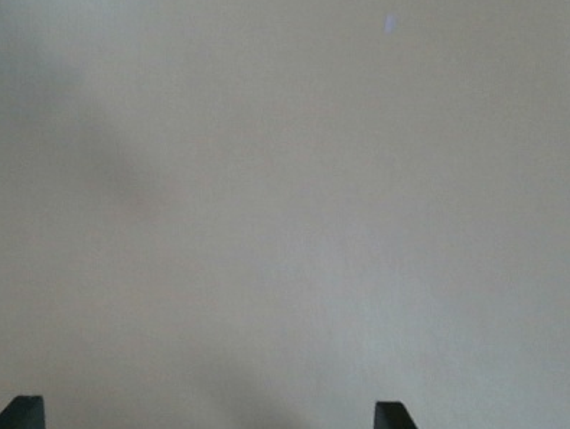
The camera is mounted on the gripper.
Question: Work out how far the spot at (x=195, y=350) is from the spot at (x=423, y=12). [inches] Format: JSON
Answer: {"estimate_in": 9.9}

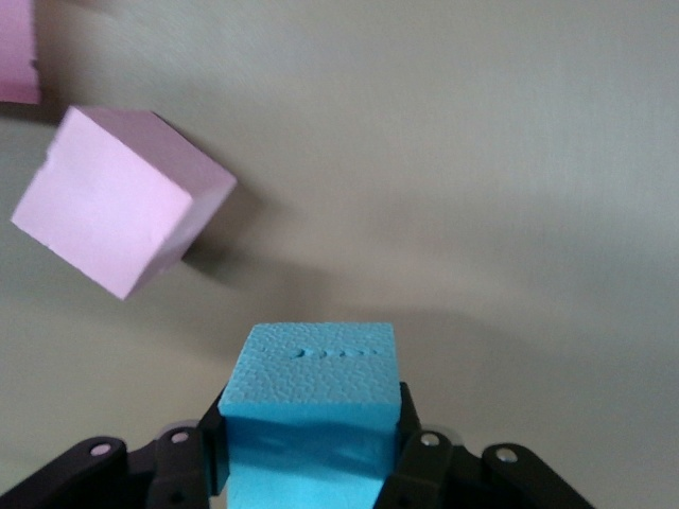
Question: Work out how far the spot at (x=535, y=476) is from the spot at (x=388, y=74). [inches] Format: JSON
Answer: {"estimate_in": 7.2}

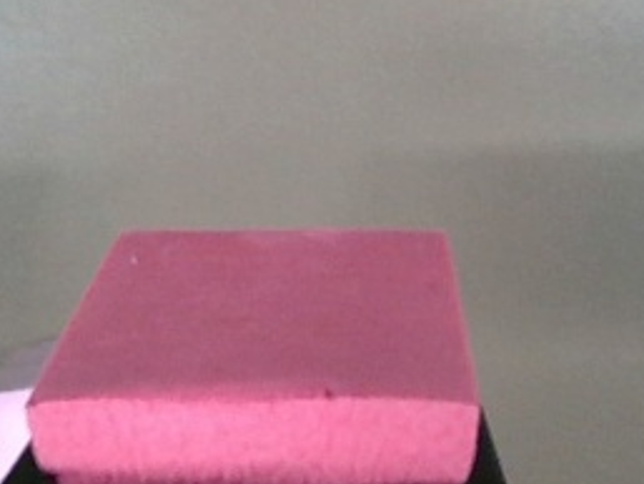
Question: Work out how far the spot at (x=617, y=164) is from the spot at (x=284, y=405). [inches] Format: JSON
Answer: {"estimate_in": 11.7}

